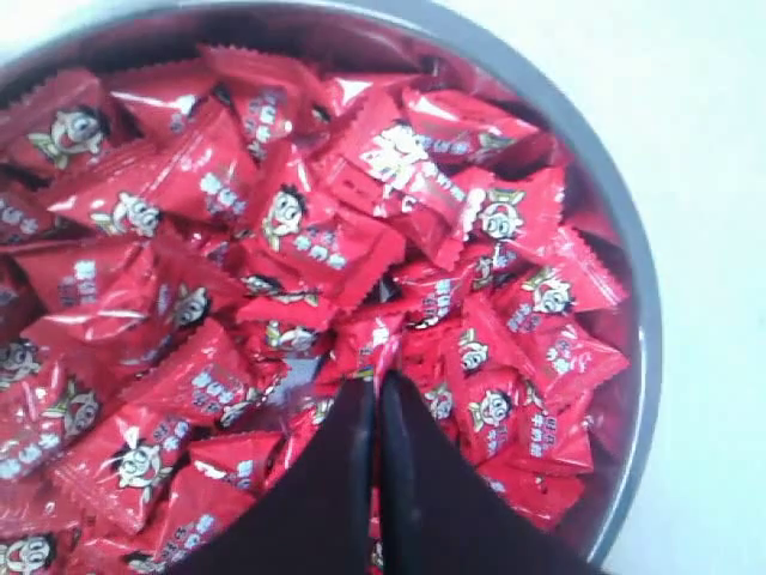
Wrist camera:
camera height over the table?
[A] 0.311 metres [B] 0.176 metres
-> B
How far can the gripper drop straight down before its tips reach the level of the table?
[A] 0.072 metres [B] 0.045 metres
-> A
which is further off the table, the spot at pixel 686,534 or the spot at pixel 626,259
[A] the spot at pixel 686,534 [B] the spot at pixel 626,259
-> B
